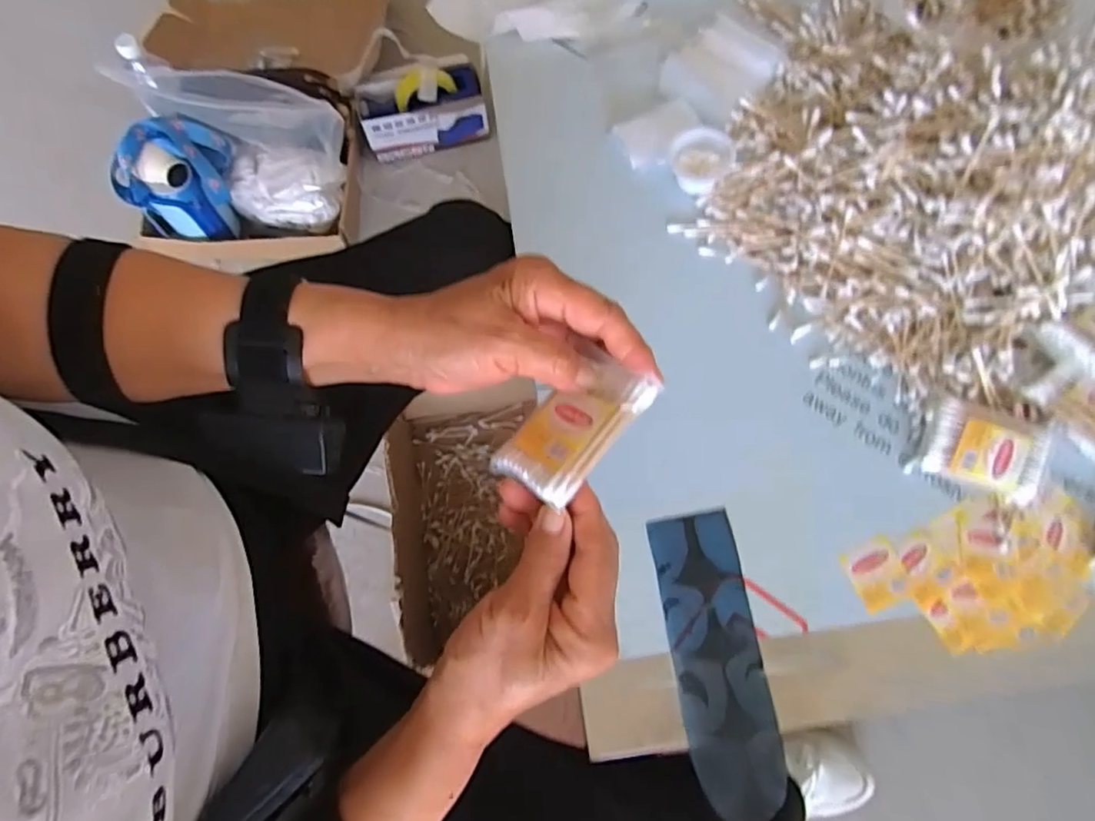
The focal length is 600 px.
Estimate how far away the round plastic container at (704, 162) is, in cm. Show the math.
Endpoints: (699, 126), (699, 198)
Real span ~ 6.0 cm
Span in pixels = 198 - 126 = 72 px
Depth = focal length * real span / span in pixels = 600 * 6.0 / 72 = 50.0 cm
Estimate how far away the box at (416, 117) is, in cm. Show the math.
Endpoints: (359, 123), (482, 93)
Real span ~ 21.8 cm
Span in pixels = sqrt((482 - 359)**2 + (123 - 93)**2) = 127 px
Depth = focal length * real span / span in pixels = 600 * 21.8 / 127 = 103.0 cm
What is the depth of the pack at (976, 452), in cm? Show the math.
Endpoints: (918, 429), (1044, 470)
Real span ~ 9.5 cm
Span in pixels = sqrt((1044 - 918)**2 + (470 - 429)**2) = 133 px
Depth = focal length * real span / span in pixels = 600 * 9.5 / 133 = 42.9 cm
